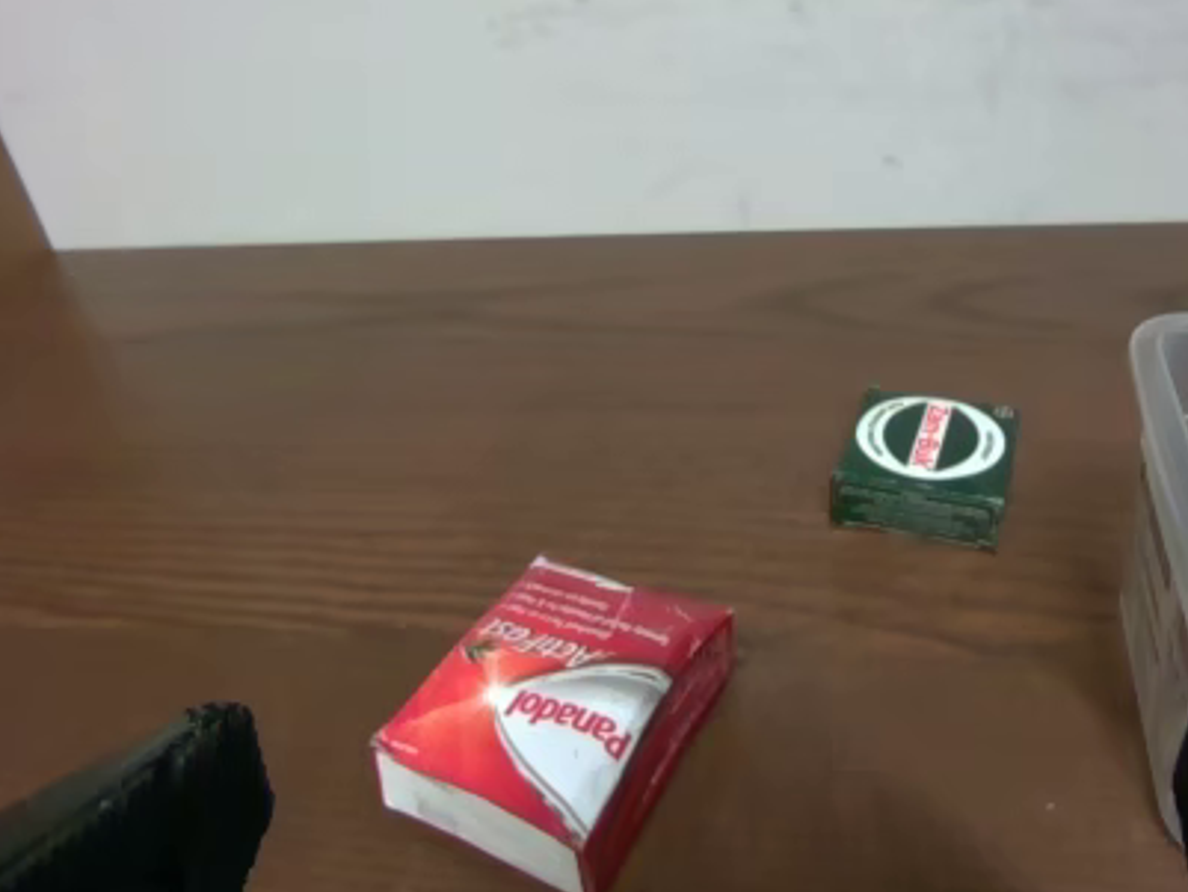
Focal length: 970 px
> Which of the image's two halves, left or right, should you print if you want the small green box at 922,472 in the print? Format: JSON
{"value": "right"}
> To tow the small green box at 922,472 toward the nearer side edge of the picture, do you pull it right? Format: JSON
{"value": "yes"}
